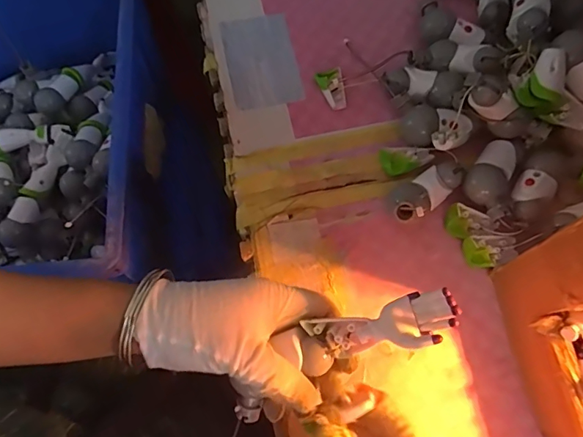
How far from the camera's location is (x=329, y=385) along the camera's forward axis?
299 millimetres

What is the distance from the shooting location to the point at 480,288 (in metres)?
0.397

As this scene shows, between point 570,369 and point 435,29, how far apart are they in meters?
0.324

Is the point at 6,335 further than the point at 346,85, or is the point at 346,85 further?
the point at 346,85

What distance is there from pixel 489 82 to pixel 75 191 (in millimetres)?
463

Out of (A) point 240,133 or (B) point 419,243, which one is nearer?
(B) point 419,243

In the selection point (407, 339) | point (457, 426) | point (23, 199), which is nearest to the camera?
point (407, 339)

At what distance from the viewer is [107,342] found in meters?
0.291

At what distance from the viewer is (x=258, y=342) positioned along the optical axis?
28.1 centimetres

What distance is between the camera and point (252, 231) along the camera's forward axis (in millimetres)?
418

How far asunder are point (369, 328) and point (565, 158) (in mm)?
257

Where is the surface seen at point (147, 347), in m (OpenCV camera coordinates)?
(-0.084, 0.075, 0.275)

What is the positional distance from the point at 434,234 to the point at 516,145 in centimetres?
11.1

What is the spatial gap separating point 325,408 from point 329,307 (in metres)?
0.062

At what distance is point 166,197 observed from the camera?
0.635m

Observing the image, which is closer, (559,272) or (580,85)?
(559,272)

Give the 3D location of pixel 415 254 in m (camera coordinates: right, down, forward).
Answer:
(0.106, 0.031, 0.403)

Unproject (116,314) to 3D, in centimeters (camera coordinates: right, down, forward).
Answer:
(-10.7, 5.9, 28.6)

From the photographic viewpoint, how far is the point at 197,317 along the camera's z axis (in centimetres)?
27.2

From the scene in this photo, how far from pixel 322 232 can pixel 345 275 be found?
0.143ft

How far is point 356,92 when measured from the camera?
0.456m

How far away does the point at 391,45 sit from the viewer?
484mm

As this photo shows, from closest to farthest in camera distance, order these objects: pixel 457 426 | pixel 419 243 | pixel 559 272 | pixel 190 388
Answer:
pixel 559 272
pixel 457 426
pixel 419 243
pixel 190 388
